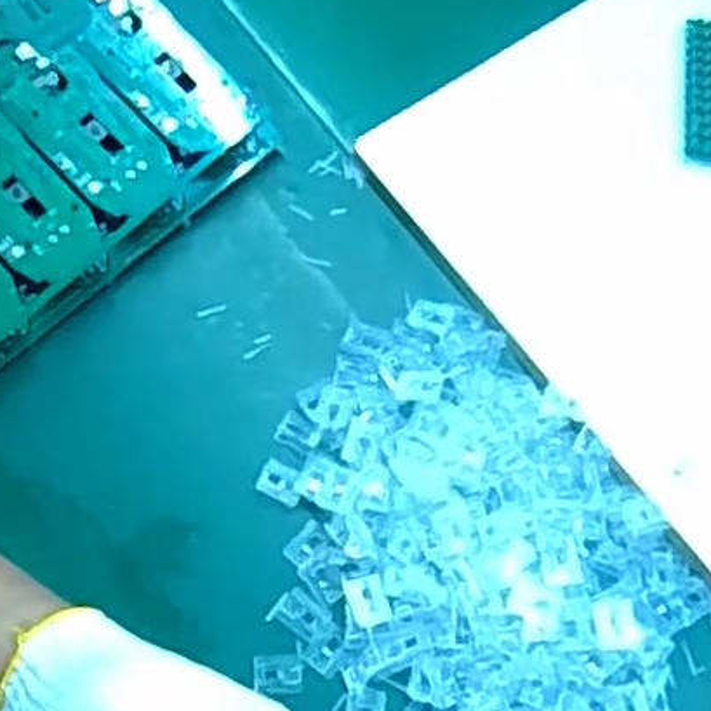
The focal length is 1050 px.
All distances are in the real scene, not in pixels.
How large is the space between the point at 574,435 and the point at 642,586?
7.0cm

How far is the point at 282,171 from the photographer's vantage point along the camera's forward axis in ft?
1.717

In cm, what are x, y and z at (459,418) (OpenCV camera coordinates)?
(4.5, 2.7, 46.4)

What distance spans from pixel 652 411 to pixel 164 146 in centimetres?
26.5

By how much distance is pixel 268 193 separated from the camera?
0.519 m

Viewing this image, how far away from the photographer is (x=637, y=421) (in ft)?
1.710

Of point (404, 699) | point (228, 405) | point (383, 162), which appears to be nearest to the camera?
point (404, 699)

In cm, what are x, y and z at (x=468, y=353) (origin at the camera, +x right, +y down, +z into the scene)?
(5.1, -0.1, 48.3)

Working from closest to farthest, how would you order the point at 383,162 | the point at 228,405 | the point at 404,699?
1. the point at 404,699
2. the point at 228,405
3. the point at 383,162

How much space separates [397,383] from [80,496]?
0.150m

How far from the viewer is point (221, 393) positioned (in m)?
0.480

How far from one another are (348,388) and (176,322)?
0.088 metres

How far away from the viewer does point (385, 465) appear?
46.2cm

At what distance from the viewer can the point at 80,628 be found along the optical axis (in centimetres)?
36.8

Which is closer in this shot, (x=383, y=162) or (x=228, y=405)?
(x=228, y=405)

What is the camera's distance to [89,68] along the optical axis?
49.5 centimetres

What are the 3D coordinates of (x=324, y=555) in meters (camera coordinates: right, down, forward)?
(-0.014, 0.087, 0.453)

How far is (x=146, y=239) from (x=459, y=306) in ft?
0.494

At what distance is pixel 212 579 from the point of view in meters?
0.451

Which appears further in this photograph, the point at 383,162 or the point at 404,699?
the point at 383,162

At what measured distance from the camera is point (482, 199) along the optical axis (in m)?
0.530

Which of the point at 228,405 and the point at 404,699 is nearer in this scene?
the point at 404,699

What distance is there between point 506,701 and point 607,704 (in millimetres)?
41
